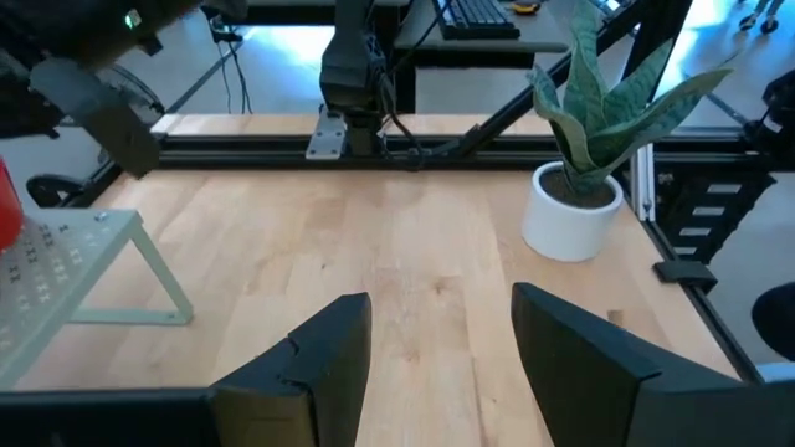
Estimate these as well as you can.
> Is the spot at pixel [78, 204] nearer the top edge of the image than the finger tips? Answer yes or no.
Yes
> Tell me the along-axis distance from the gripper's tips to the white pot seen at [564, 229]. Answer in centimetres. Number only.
30.7
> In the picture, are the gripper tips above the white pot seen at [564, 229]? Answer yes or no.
No
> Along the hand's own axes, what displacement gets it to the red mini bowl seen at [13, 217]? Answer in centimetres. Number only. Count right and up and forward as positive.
[-28.7, -3.5, 17.1]
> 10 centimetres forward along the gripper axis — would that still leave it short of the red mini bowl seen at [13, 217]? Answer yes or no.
Yes
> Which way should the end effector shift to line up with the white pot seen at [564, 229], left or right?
right
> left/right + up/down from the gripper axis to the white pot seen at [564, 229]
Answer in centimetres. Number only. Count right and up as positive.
[16.4, -9.2]
